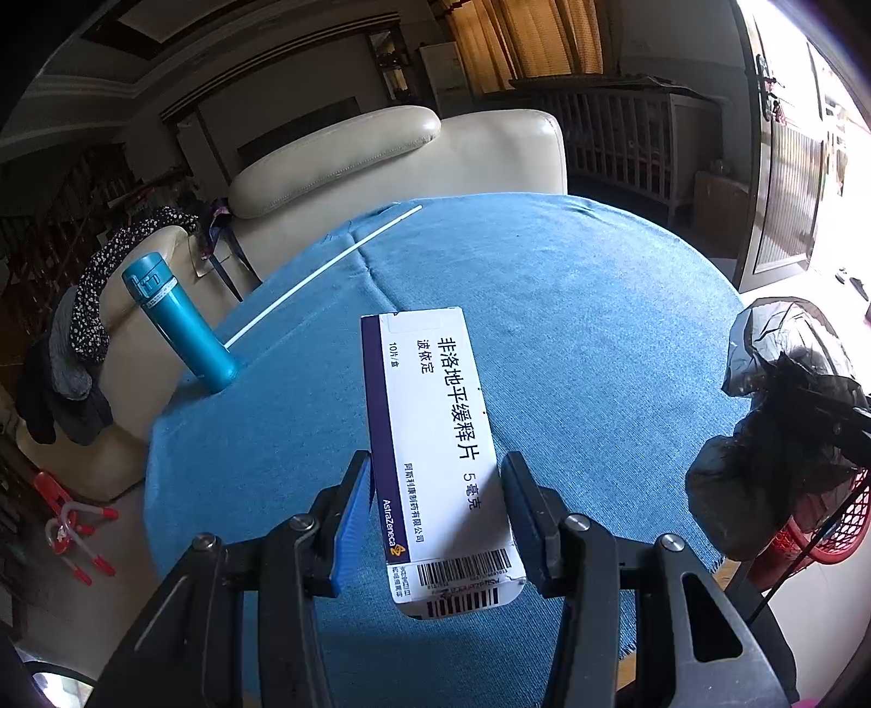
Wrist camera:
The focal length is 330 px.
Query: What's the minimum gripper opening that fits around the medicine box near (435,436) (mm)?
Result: 44
